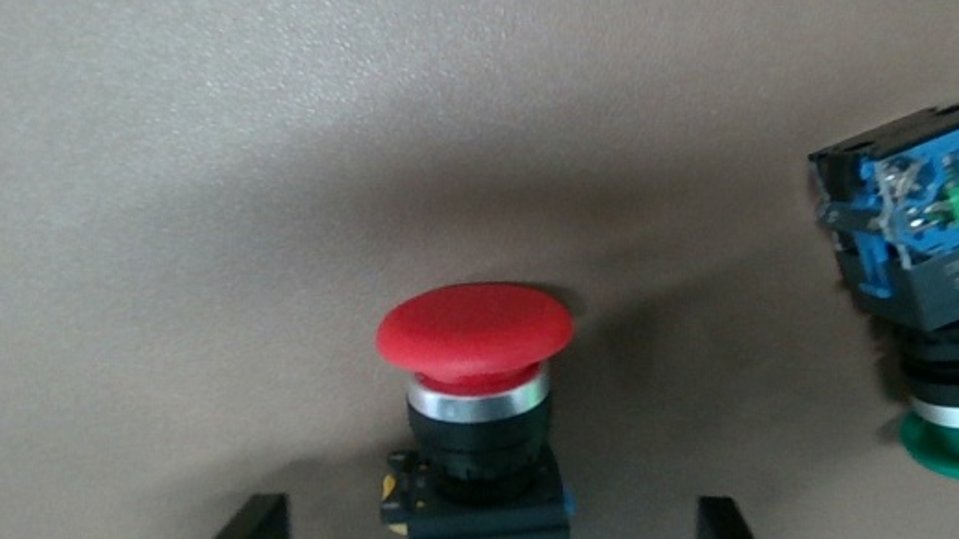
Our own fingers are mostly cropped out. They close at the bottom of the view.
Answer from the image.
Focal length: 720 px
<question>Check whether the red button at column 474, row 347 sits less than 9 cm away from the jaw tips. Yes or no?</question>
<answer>Yes</answer>
